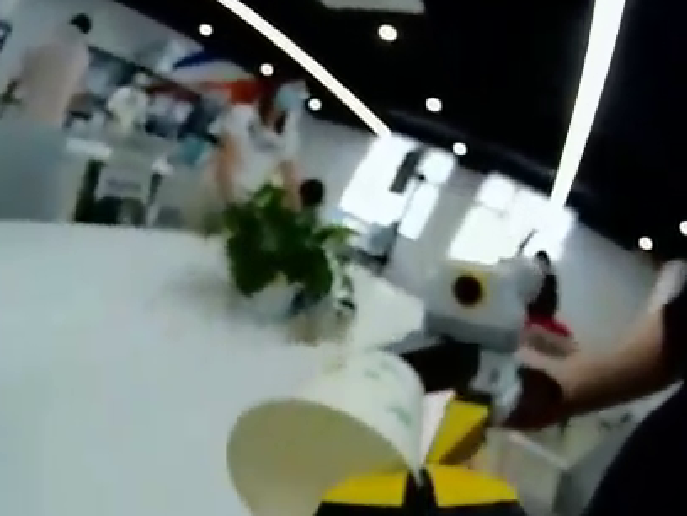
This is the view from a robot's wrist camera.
Which is the far one, the surface at <211, 125> or the white paper cup @ <330, 447>? Answer: surface at <211, 125>
What is the depth value of the small green potted plant @ <285, 253>? I need it in feet. Round it. Answer: 3
which of the surface at <120, 211> and the surface at <128, 267> does the camera see from farther away Answer: surface at <120, 211>
For this image, determine the depth of the surface at <438, 220>. I need it in feet. Round it. Answer: 20
